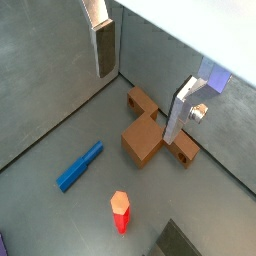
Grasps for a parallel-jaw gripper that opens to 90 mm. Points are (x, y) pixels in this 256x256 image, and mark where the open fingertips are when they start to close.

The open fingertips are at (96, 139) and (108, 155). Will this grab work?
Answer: No

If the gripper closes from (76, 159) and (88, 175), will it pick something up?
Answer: Yes

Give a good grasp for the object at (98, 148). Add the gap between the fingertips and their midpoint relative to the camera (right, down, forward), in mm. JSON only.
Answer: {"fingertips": [[75, 155], [91, 176]], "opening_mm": 51, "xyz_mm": [-82, 55, 311]}

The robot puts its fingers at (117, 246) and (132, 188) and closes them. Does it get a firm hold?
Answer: Yes

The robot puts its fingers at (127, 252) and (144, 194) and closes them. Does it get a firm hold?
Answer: No

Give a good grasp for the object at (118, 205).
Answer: [[103, 214], [135, 210]]

